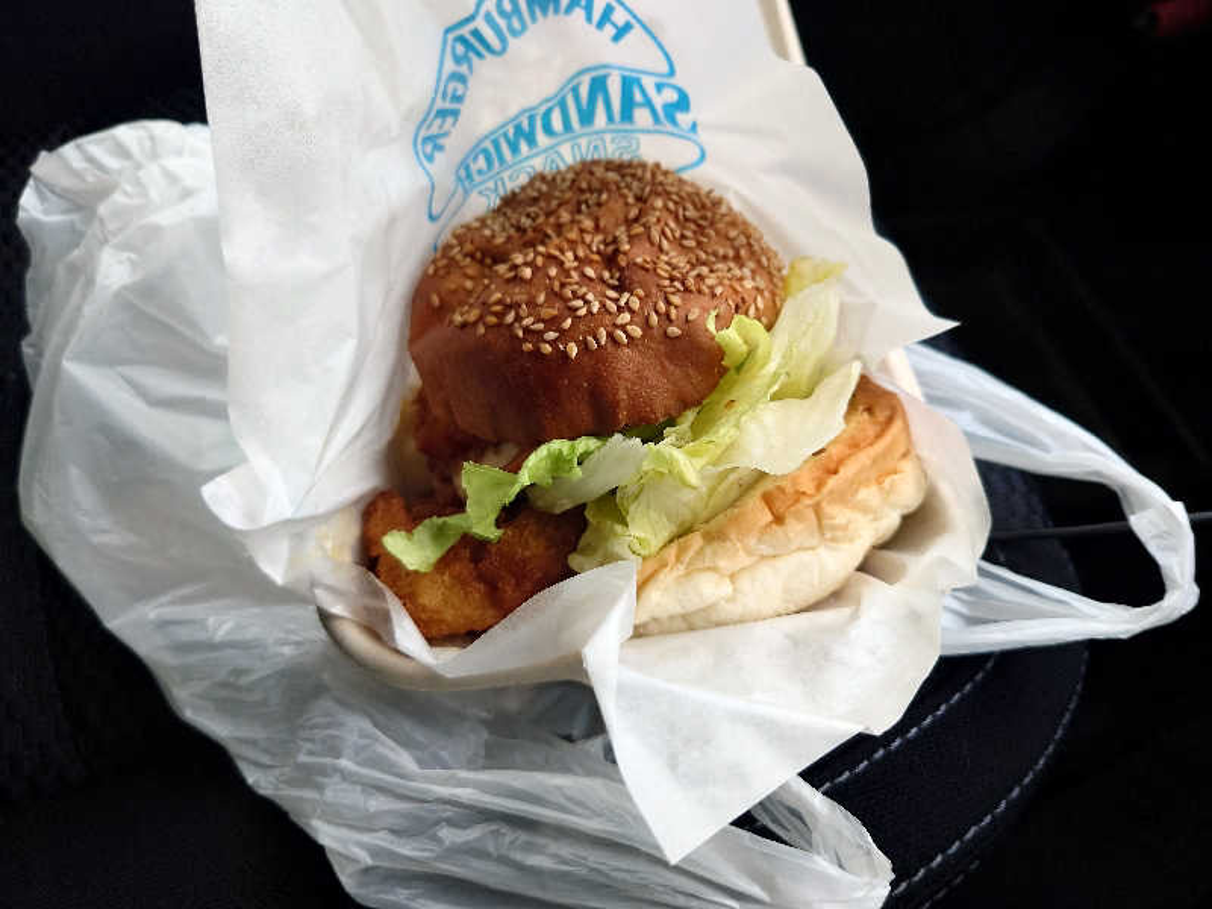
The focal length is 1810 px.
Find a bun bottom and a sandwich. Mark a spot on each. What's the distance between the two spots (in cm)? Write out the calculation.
Bun bottom: pixel (790, 527), depth ≈ 46.1 cm
Sandwich: pixel (630, 415), depth ≈ 46.4 cm
Difference in the image plane ≈ 4.9 cm
Depth difference = 46.4 - 46.1 = 0.3 cm
Total distance = sqrt(difference in the image plane^2 + depth difference^2) = sqrt(4.9^2 + 0.3^2) = 4.9 cm
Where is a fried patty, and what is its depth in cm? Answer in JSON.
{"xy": [471, 564], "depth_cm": 47.8}
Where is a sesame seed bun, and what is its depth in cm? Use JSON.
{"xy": [585, 303], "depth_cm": 46.3}
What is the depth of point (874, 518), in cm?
47.0
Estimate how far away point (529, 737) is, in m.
0.50
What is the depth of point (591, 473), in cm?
46.6
